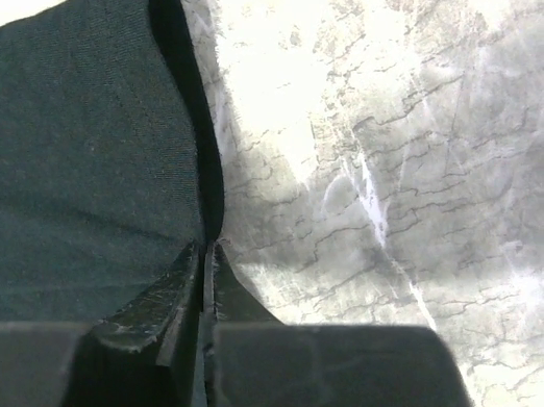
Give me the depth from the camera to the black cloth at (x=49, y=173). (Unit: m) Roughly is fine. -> 0.15
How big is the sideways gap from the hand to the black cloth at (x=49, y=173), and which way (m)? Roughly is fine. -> left: 0.06
